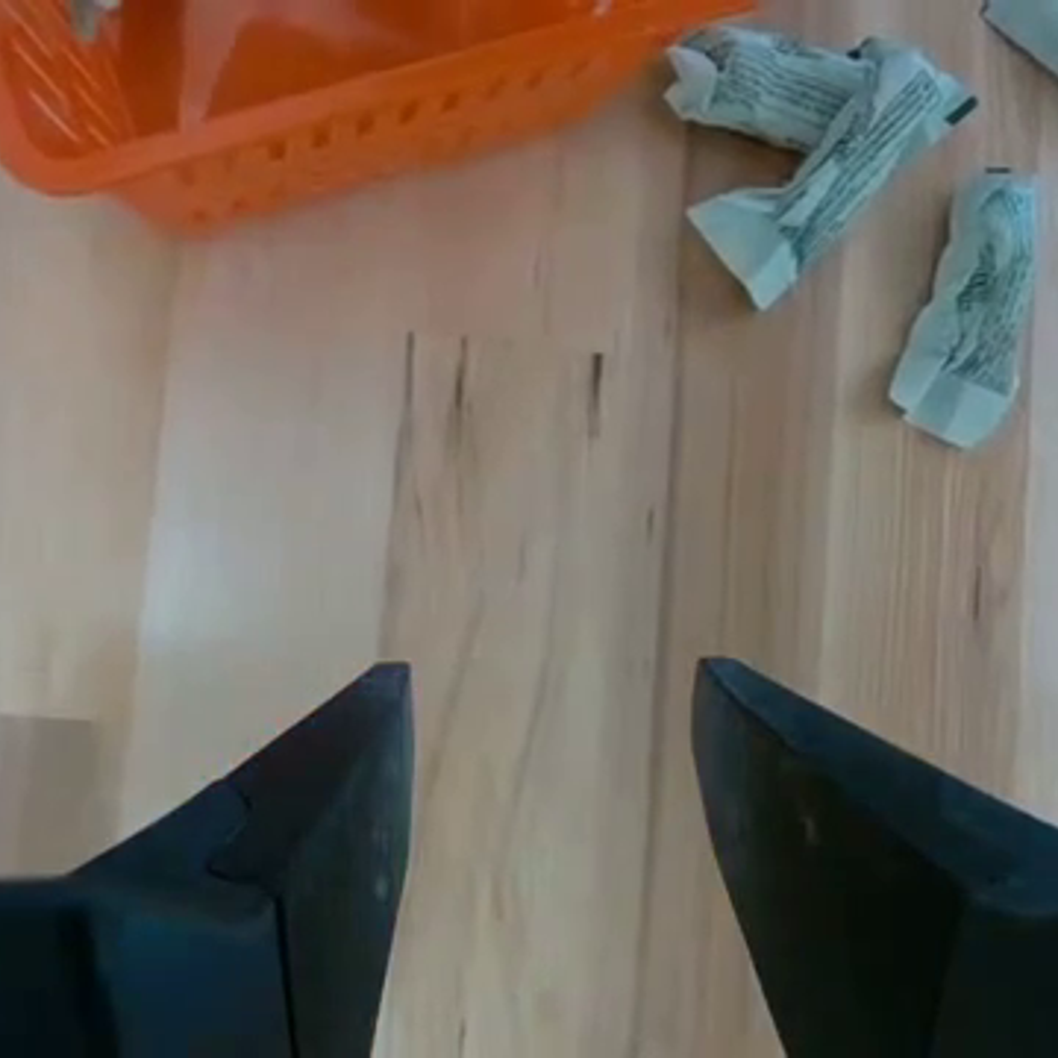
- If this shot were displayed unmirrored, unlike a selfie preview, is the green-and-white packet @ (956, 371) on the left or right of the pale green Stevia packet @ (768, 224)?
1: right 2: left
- 1
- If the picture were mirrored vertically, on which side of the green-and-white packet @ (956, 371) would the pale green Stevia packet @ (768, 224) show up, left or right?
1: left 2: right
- 1
